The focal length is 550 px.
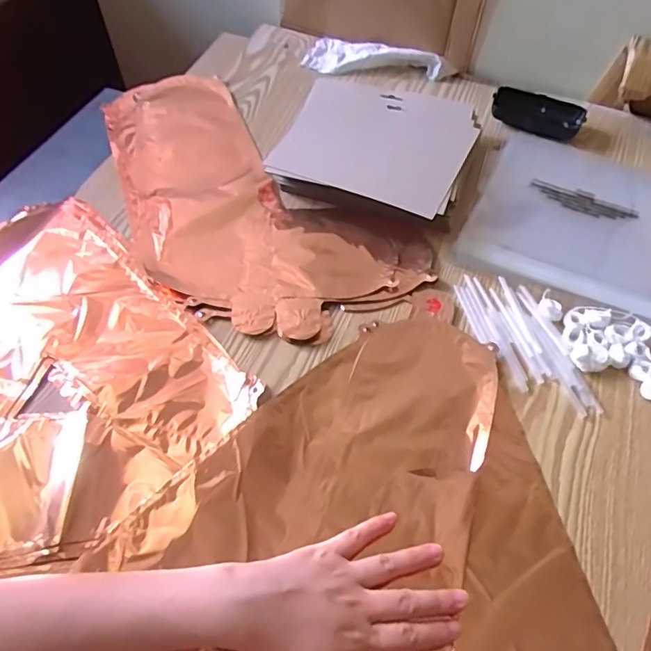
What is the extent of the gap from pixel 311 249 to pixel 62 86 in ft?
2.670

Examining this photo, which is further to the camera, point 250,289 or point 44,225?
point 44,225

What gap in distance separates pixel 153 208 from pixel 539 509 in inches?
18.97

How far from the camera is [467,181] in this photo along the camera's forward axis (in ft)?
2.065

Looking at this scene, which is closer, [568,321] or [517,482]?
[517,482]

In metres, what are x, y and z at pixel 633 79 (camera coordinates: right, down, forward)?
(0.363, -0.289, 0.643)

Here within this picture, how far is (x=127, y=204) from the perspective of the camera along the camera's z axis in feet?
1.986

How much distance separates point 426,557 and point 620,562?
0.143 metres

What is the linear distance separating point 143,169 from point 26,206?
13.6 cm

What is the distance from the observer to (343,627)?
1.128 ft

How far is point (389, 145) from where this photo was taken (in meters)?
0.626

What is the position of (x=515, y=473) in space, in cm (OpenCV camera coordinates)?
(15.0, 11.7, 43.1)

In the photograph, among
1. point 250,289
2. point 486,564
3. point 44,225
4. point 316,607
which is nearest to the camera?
point 316,607

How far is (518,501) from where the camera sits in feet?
1.375

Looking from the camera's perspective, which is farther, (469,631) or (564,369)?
(564,369)

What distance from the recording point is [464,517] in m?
0.410

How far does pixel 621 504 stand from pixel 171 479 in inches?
13.70

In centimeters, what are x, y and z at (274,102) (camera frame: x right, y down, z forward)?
(-6.8, -29.7, 72.7)

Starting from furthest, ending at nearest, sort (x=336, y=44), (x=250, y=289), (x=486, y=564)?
(x=336, y=44), (x=250, y=289), (x=486, y=564)

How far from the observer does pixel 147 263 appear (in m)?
0.556

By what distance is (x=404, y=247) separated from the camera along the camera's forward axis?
56.9 cm

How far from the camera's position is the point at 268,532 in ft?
1.329

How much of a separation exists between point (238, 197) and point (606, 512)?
467 mm
